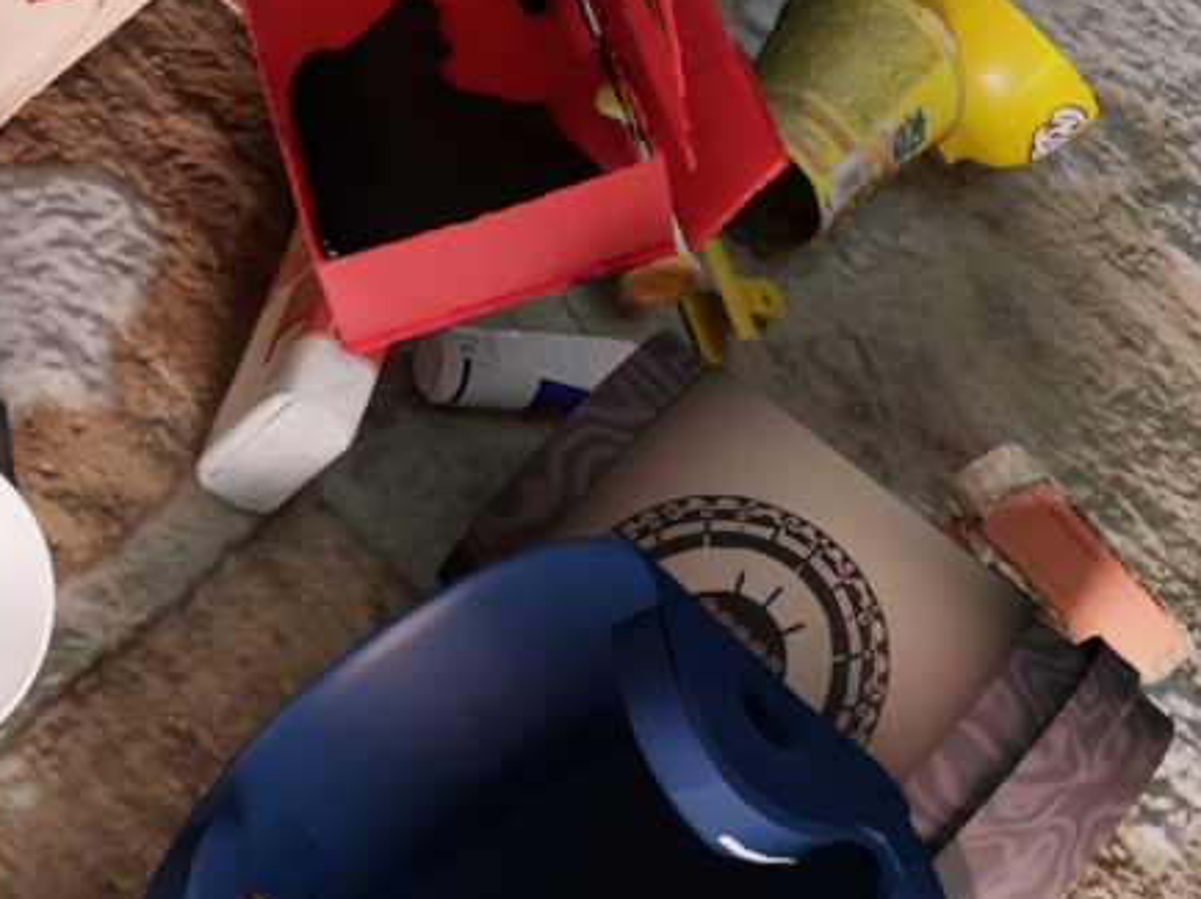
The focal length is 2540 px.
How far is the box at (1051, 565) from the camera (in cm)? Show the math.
Edges: (961, 468), (1170, 676)
Real size ≈ 11.9 cm
Size in the image = √((1170 − 961)² + (676 − 468)²) = 295 px
Distance from the camera = focal length × real size ÷ size in the image = 2540 × 11.9 ÷ 295 = 102.5 cm
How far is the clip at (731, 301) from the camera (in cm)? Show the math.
Edges: (698, 248), (772, 323)
Real size ≈ 4.6 cm
Size in the image = √((772 − 698)² + (323 − 248)²) = 105 px
Distance from the camera = focal length × real size ÷ size in the image = 2540 × 4.6 ÷ 105 = 111.3 cm
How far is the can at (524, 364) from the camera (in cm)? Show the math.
Edges: (412, 347), (620, 366)
Real size ≈ 8.5 cm
Size in the image = √((620 − 412)² + (366 − 347)²) = 209 px
Distance from the camera = focal length × real size ÷ size in the image = 2540 × 8.5 ÷ 209 = 103.3 cm
